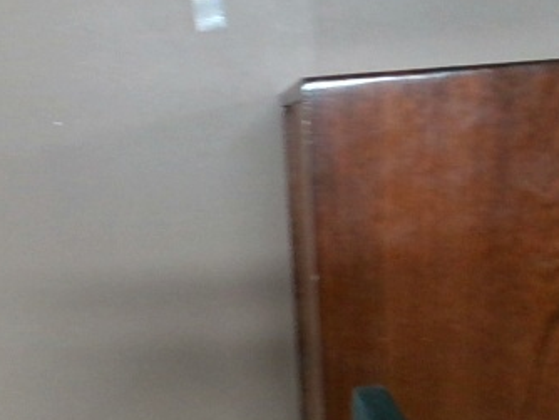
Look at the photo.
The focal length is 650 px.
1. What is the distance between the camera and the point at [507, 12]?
About 22.6 in.
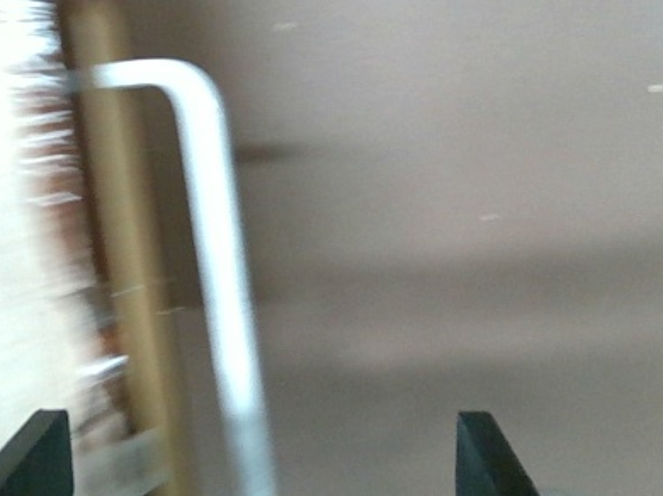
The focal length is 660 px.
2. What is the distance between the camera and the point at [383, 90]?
About 13.3 in.
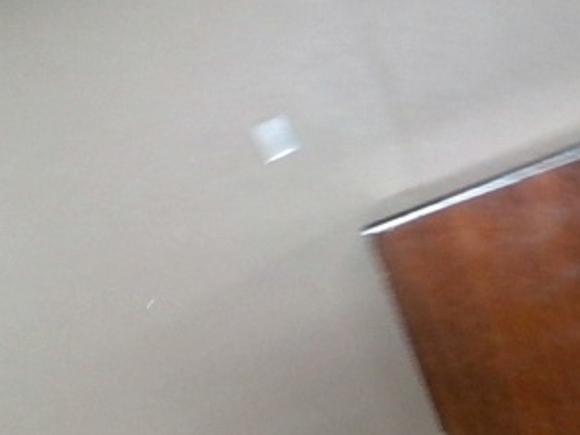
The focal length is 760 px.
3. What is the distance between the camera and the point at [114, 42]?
About 23.7 in.
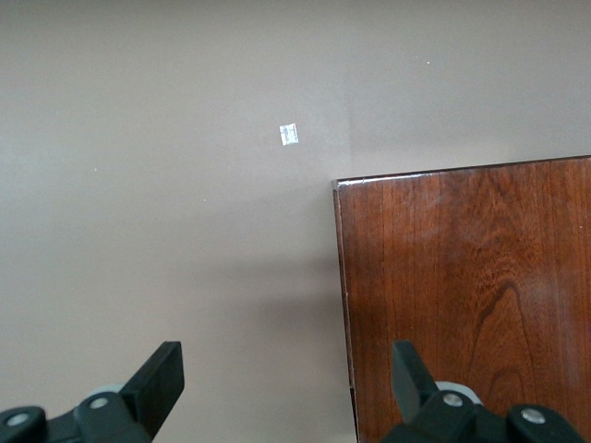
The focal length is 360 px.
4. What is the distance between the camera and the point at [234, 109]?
About 21.3 in.
